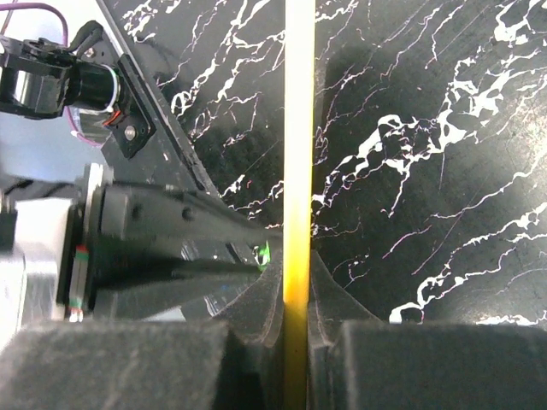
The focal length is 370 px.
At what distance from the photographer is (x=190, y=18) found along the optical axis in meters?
0.452

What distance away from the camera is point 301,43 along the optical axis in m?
0.082

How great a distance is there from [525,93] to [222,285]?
0.259 metres

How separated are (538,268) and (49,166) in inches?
28.36

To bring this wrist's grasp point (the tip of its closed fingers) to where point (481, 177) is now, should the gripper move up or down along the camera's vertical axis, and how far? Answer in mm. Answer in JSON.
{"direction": "up", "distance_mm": 41}

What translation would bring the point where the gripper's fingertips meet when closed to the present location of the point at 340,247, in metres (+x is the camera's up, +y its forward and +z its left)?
(-0.023, 0.212, -0.063)

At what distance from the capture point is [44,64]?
0.423m

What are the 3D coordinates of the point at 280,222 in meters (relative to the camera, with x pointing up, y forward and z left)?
(-0.019, 0.399, -0.009)

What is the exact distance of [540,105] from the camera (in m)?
0.259

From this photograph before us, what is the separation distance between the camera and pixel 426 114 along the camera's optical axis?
30.5cm

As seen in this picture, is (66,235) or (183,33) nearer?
(66,235)

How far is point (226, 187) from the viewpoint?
44.0 cm

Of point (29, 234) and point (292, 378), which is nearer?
point (292, 378)

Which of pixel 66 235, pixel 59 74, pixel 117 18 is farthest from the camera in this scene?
pixel 117 18

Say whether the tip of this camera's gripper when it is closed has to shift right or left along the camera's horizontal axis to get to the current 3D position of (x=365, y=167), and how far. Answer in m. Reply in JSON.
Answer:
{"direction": "right", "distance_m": 0.082}

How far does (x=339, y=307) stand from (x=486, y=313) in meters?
0.267

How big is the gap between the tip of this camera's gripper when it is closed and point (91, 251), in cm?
9.2

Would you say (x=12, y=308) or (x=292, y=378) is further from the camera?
(x=12, y=308)

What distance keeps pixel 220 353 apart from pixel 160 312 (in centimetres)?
18.2

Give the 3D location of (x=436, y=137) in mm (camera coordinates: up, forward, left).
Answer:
(57, 302, -137)

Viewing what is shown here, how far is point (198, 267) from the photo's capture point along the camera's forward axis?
0.233m

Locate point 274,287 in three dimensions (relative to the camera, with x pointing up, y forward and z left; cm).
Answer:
(-2.3, 10.2, -0.1)

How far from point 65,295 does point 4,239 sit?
2.32 inches

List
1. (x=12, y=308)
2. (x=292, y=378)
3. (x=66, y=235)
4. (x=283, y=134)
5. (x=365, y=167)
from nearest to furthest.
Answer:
(x=292, y=378)
(x=12, y=308)
(x=66, y=235)
(x=365, y=167)
(x=283, y=134)

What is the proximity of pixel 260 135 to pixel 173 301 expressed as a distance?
0.238 m

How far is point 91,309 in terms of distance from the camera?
0.181 meters

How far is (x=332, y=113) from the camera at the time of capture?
355 mm
